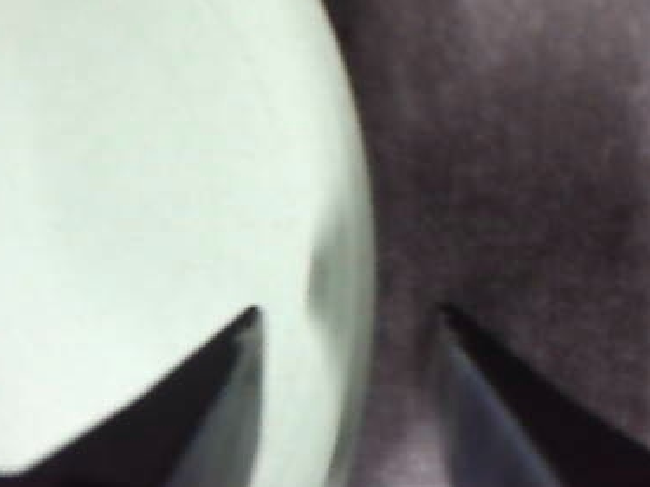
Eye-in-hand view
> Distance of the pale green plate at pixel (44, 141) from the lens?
In camera coordinates, the pale green plate at pixel (44, 141) has a depth of 16.2 centimeters.
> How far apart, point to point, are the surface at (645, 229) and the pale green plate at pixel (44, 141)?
The estimated distance from the pale green plate at pixel (44, 141) to the surface at (645, 229) is 11.7 centimeters.
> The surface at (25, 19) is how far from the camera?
In camera coordinates, the surface at (25, 19) has a depth of 16.0 centimeters.
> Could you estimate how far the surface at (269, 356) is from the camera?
The range from the camera to the surface at (269, 356) is 14.2 centimeters.
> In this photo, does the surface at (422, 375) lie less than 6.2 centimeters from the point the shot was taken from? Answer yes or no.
No
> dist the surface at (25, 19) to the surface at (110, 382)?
The distance from the surface at (25, 19) to the surface at (110, 382) is 7.6 centimeters.
